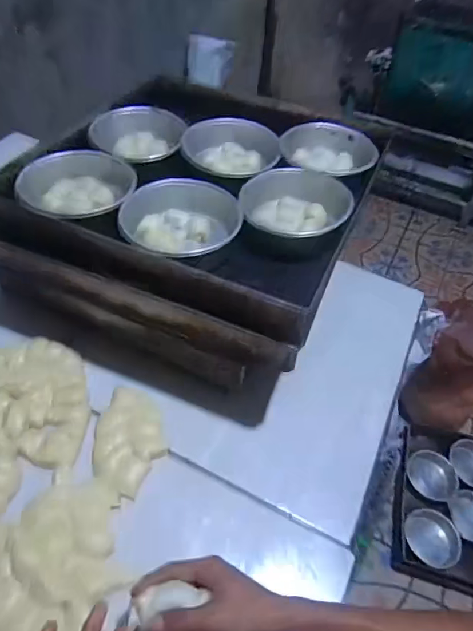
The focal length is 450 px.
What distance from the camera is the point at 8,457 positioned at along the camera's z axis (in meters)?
0.581

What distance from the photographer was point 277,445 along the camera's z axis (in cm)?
64.3

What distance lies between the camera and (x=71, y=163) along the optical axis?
25.91 inches

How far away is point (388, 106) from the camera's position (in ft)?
7.691

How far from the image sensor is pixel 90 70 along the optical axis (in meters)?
1.732

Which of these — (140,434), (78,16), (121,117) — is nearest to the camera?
(140,434)

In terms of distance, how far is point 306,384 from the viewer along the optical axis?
716mm

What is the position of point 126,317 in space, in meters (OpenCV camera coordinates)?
(-0.155, 0.003, 0.626)

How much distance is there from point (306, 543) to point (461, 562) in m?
1.079

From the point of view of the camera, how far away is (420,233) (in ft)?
8.248

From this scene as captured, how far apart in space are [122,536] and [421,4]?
2601mm

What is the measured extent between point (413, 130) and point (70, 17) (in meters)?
1.731

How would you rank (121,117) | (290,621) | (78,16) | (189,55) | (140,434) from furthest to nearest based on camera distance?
1. (189,55)
2. (78,16)
3. (121,117)
4. (140,434)
5. (290,621)

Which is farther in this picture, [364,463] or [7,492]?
[364,463]

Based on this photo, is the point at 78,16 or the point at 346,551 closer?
the point at 346,551

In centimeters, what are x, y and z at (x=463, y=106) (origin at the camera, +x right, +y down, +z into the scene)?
(111.7, -102.9, 219.9)

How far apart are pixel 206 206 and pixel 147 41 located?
172.6cm

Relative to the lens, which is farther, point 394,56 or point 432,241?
point 432,241

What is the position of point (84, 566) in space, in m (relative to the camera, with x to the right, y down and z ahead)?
(-0.174, 0.287, 0.508)

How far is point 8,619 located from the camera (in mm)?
468

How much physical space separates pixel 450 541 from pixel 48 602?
4.201ft

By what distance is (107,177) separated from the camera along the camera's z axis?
2.233 ft

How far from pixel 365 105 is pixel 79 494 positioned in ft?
7.971
